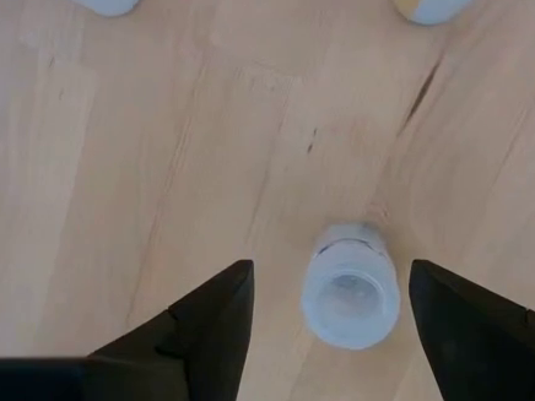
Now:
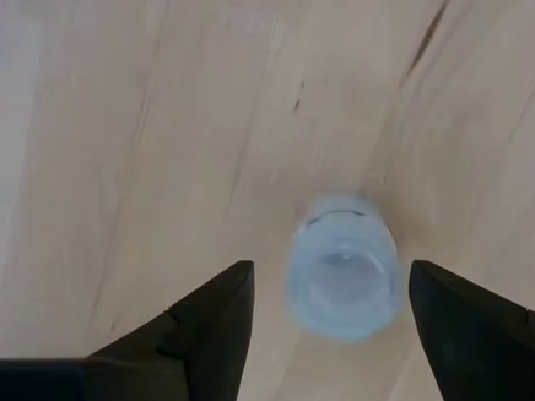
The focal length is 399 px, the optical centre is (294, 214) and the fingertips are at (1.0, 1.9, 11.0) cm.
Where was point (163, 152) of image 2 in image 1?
[194, 183]
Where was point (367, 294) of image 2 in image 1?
[370, 311]
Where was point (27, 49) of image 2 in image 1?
[83, 94]
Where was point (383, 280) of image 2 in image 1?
[383, 299]
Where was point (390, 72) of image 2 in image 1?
[389, 124]
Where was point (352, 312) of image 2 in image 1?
[358, 326]
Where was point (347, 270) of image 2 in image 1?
[354, 290]
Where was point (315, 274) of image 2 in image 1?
[327, 293]
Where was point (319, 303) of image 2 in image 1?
[330, 318]
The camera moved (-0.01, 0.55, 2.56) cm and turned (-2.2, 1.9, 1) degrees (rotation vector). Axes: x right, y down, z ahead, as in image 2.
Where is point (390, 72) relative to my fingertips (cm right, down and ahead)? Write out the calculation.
Match in image 1: (389, 124)
Lens distortion: small
With the camera's turn undone = (389, 124) rotated by (2.2, -1.9, -1) degrees = (374, 107)
Parallax in y = 107 - 72 = 35 px
Pixels from centre = 107 - 214 = -107 px
Depth = (focal length * move down - pixels from centre * move ahead) / parallax = (399 * 0.55 - (-107) * 2.56) / 35 = (219.45 - (-273.92)) / 35 = 493.37 / 35 = 14.1 cm
Right of the camera = (x - centre x) * depth / focal length = (390 - 294) * 14.1 / 399 = 3.4 cm
Down from the camera = (y - centre y) * depth / focal length = (72 - 214) * 14.1 / 399 = -5.0 cm
From the fingertips = (right, down, depth) - fingertips = (3.4, -5.0, 14.1) - (1.0, 1.9, 11.0) = (2.4, -6.9, 3.1) cm
Would closing now pinch that exact spot? no
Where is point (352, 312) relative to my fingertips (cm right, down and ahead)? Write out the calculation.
Match in image 1: (358, 326)
Lens distortion: small
With the camera's turn undone = (358, 326) rotated by (2.2, -1.9, -1) degrees = (346, 308)
Parallax in x = 346 - 352 = -6 px, too small to triangulate
Estimated depth: about 10.8 cm
Right of the camera = (x - centre x) * depth / focal length = (352 - 294) * 10.8 / 399 = 1.6 cm
Down from the camera = (y - centre y) * depth / focal length = (312 - 214) * 10.8 / 399 = 2.7 cm
From the fingertips = (right, down, depth) - fingertips = (1.6, 2.7, 10.8) - (1.0, 1.9, 11.0) = (0.6, 0.8, -0.2) cm
Would closing now pinch that exact spot? yes
